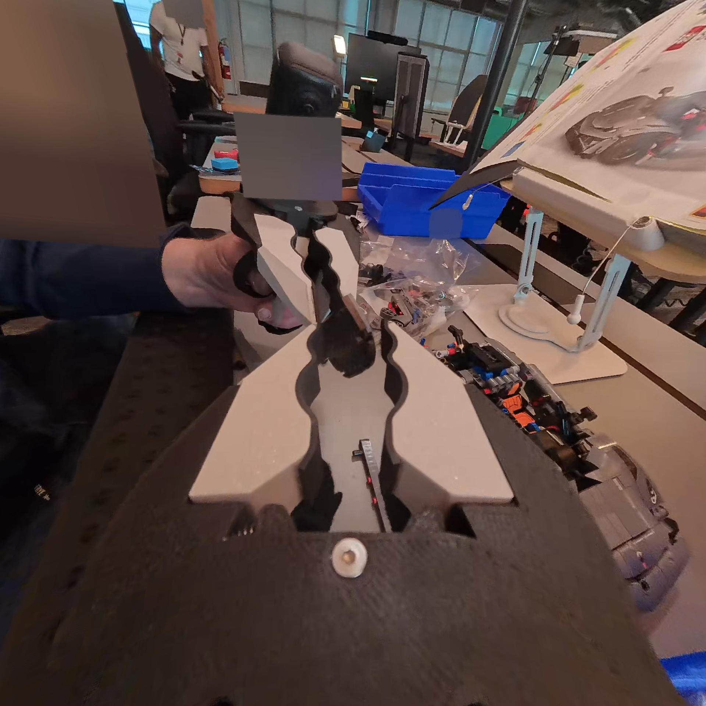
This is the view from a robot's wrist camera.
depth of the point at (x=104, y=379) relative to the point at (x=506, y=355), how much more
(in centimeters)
6.7 cm
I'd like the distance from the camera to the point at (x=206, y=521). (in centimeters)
5.8 cm
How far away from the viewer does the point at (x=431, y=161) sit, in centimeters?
401.4 cm
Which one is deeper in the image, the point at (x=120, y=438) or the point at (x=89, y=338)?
the point at (x=89, y=338)
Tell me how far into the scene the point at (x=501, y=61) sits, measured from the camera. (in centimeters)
89.4 cm
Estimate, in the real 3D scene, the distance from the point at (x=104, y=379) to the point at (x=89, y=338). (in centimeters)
7.9 cm
